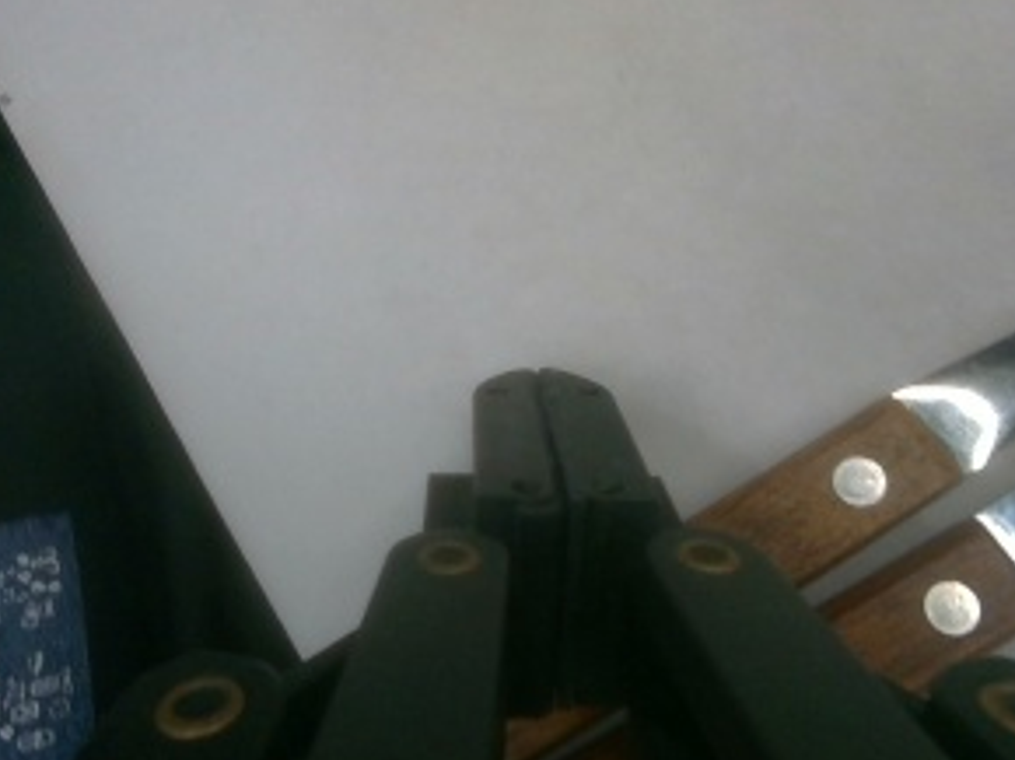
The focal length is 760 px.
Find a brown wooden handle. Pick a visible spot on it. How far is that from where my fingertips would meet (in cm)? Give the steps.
Where the fingertips would meet: pixel (528, 422), depth ≈ 11.2 cm
Brown wooden handle: pixel (785, 509), depth ≈ 8.4 cm
Forward = object depth - fingertip depth = 8.4 - 11.2 = -2.8 cm
Right of the fingertips ≈ 2.6 cm
Down from the fingertips ≈ 0.8 cm
Total distance = sqrt(forward^2 + right^2 + down^2) = sqrt((-2.8)^2 + 2.6^2 + 0.8^2) = 3.9 cm
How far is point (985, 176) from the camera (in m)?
0.110
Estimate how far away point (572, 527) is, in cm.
7.3
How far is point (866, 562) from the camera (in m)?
0.085
